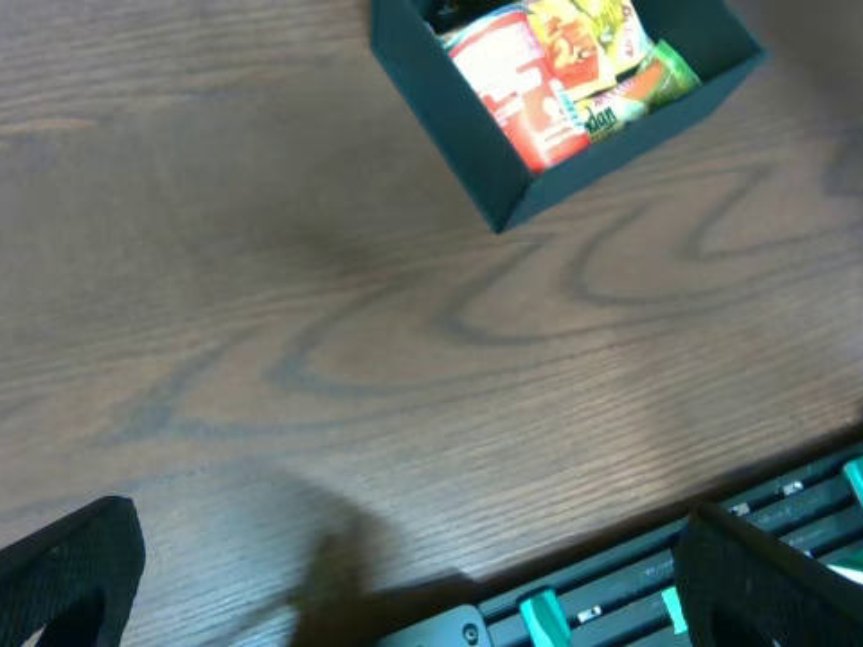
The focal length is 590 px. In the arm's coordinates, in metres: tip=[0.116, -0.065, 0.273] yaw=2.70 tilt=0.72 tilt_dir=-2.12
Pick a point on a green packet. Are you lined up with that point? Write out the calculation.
Green packet: at (666, 79)
Going straight down, the gripper lands at: (360, 490)
Gap right in the image ≈ 0.216 m
Gap up in the image ≈ 0.292 m
Image right, in the arm's axes = (cos(yaw), sin(yaw)) = (cos(2.70), sin(2.70)) = (-0.904, 0.427)
Image up, in the arm's axes = (-sin(yaw), cos(yaw)) = (-0.427, -0.904)
Move = gap right × image right + gap up × image up = 0.216 × (-0.904, 0.427) + 0.292 × (-0.427, -0.904) = (-0.320, -0.172) m
Target = tip + move = (0.116, -0.065) + (-0.320, -0.172) = (-0.204, -0.237) m
Length of the move = √((-0.320)² + (-0.172)²) = 0.363 m
Lined up (within 0.02 m)? 0.363 ≥ 0.02, so no
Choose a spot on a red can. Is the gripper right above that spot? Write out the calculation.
Red can: at (498, 56)
Going straight down, the gripper lands at: (360, 490)
Gap right in the image ≈ 0.081 m
Gap up in the image ≈ 0.275 m
Image right, in the arm's axes = (cos(yaw), sin(yaw)) = (cos(2.70), sin(2.70)) = (-0.904, 0.427)
Image up, in the arm's axes = (-sin(yaw), cos(yaw)) = (-0.427, -0.904)
Move = gap right × image right + gap up × image up = 0.081 × (-0.904, 0.427) + 0.275 × (-0.427, -0.904) = (-0.191, -0.214) m
Target = tip + move = (0.116, -0.065) + (-0.191, -0.214) = (-0.075, -0.279) m
Length of the move = √((-0.191)² + (-0.214)²) = 0.287 m
Lined up (within 0.02 m)? 0.287 ≥ 0.02, so no
